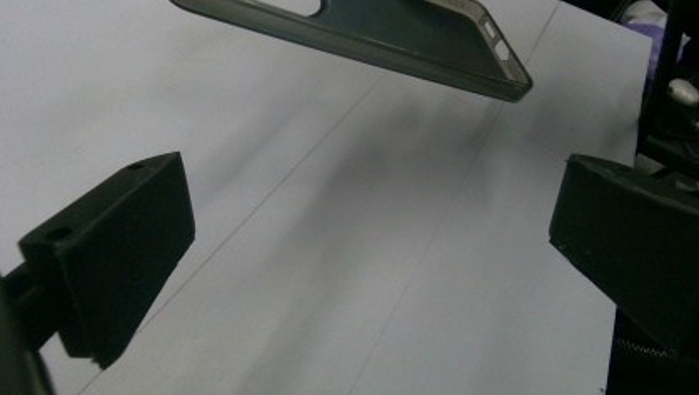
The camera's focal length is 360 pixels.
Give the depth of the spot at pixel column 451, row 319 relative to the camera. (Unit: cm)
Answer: It's 18.7 centimetres away.
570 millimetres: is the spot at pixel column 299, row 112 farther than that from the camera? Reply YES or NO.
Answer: NO
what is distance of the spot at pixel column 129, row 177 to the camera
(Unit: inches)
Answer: Close to 2.9 inches.
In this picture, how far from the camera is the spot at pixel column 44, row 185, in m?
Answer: The depth is 0.188 metres.
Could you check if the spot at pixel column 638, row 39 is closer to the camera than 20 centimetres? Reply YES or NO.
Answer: NO
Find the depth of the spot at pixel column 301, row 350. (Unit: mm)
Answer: 166 millimetres from the camera.
